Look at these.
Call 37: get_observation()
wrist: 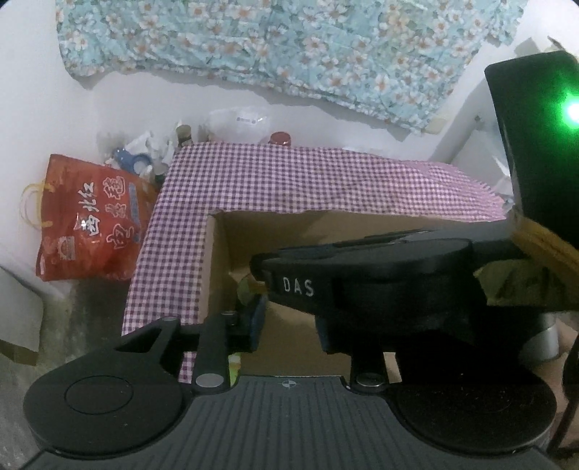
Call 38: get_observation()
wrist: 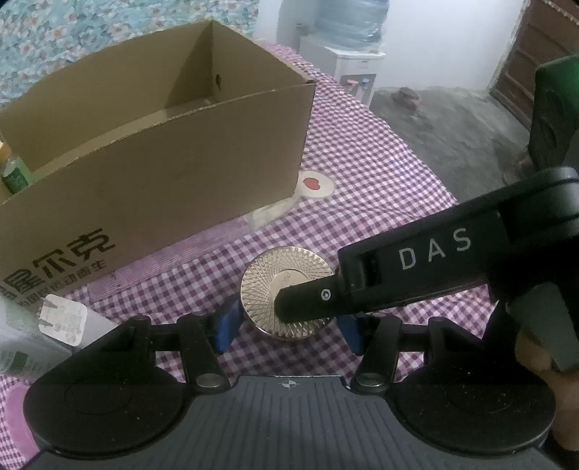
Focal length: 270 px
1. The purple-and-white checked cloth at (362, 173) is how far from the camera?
26.2 cm
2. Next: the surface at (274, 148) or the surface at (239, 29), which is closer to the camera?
the surface at (274, 148)
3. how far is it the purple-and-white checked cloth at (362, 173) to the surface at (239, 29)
84.2 cm
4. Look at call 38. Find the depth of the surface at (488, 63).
147.5 cm
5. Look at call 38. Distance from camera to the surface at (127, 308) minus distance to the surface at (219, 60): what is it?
-8.4 cm
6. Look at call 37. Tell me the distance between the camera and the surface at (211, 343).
8.1 cm
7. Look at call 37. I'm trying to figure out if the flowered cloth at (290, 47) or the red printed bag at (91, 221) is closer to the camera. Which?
the red printed bag
